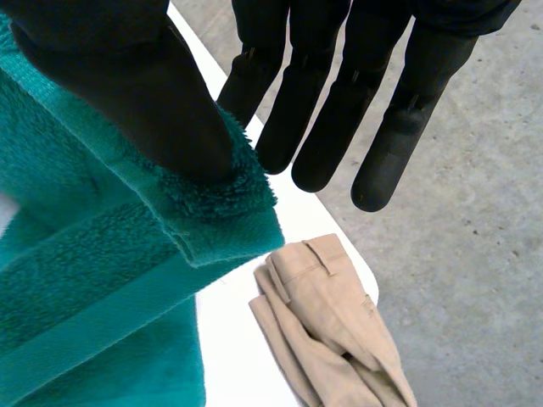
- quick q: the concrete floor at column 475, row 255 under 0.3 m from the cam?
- Nope.
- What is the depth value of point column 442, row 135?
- 0.588 m.
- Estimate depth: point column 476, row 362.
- 0.679 m.
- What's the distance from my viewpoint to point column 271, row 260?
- 0.374 m.
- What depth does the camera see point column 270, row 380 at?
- 0.335 m.
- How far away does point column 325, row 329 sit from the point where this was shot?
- 0.338 m.
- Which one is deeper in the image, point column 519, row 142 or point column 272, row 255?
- Point column 519, row 142.
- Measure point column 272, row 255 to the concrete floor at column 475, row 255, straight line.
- 0.460 m.
